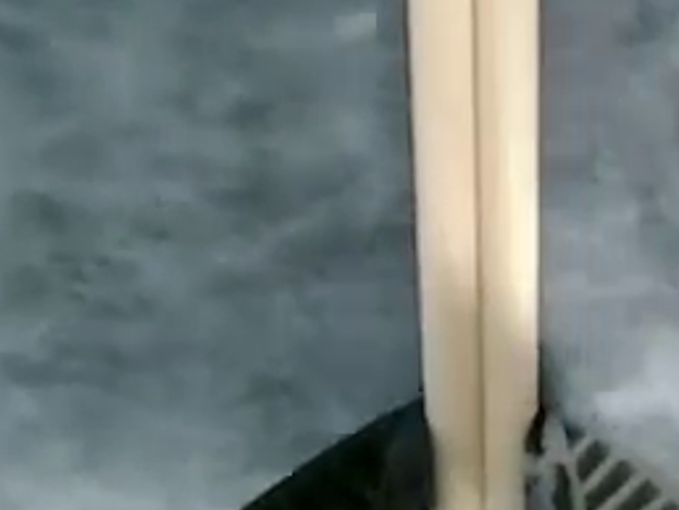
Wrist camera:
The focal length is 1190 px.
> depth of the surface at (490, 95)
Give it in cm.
10.1 cm
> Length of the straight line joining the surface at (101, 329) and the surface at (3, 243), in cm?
1.2 cm
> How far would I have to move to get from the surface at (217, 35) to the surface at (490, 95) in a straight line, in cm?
2.4 cm
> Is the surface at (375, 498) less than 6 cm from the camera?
no
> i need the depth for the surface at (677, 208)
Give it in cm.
10.3 cm
